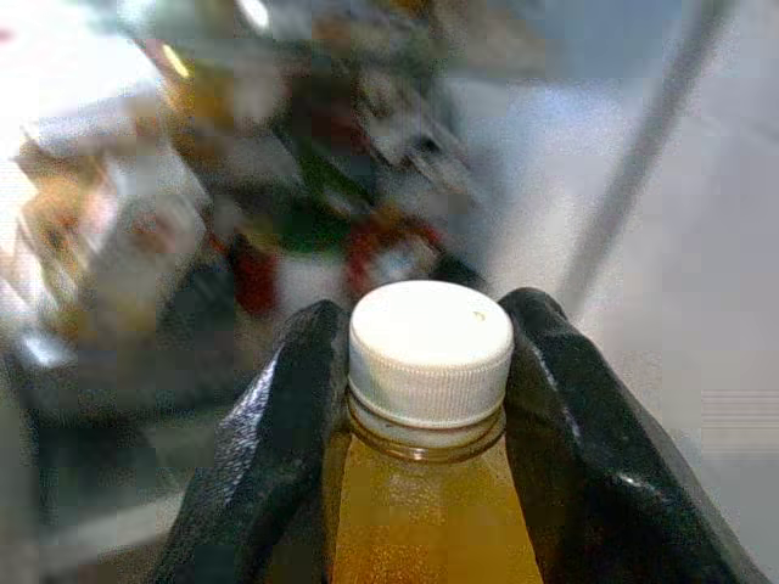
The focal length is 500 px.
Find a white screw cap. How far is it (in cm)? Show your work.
Location: (429, 347)
Opposite edges: (349, 355), (510, 355)
Size in pixels = 510 − 349 = 161 px
Real size ≈ 2.5 cm
Distance = focal length × real size ÷ size in pixels = 500 × 2.5 ÷ 161 = 7.8 cm
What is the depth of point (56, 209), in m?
0.42
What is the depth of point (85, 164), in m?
0.38
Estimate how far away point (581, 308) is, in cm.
46.8
